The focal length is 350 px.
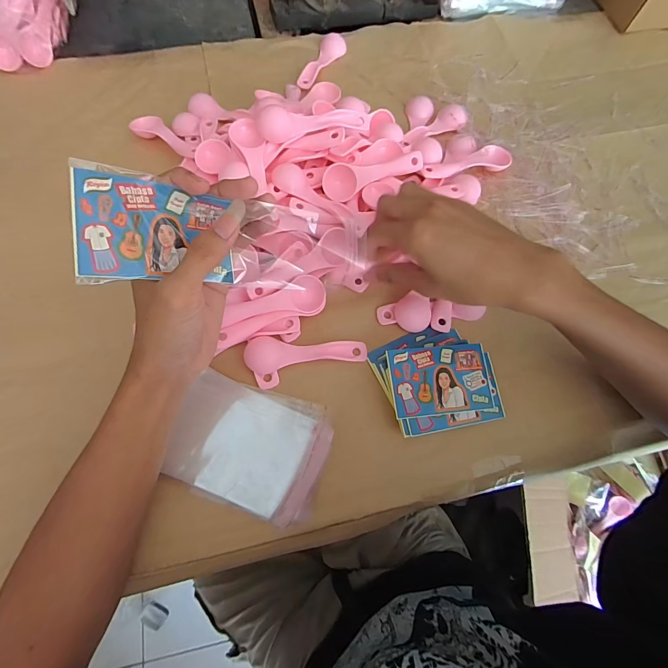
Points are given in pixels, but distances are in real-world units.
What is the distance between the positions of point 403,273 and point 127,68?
0.477 metres

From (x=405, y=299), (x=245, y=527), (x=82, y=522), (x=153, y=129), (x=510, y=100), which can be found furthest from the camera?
(x=510, y=100)

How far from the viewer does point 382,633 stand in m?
0.416

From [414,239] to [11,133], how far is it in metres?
0.480

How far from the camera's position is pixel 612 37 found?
1.719ft

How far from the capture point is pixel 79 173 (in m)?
0.196

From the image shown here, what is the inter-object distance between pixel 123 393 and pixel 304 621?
48.9 cm

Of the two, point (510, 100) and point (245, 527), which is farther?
point (510, 100)

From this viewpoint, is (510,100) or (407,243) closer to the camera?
(407,243)

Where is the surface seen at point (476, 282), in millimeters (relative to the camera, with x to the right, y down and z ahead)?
(102, -37, 249)

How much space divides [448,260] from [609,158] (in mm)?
352

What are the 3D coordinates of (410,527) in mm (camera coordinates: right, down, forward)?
(120, 302, 547)

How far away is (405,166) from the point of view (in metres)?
0.373

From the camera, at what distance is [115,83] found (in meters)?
0.454

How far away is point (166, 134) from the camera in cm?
39.9

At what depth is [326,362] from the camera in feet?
1.093

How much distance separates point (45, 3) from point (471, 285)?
1.993 ft

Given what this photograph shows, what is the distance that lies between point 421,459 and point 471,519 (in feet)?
1.401

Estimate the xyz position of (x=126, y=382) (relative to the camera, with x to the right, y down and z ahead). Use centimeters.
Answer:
(-14.0, 3.2, 23.6)

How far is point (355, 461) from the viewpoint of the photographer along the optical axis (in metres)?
0.304

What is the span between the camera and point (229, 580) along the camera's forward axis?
1.830ft

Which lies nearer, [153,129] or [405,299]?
[405,299]

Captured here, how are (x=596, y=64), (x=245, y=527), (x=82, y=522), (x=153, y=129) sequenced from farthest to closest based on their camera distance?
(x=596, y=64)
(x=153, y=129)
(x=245, y=527)
(x=82, y=522)
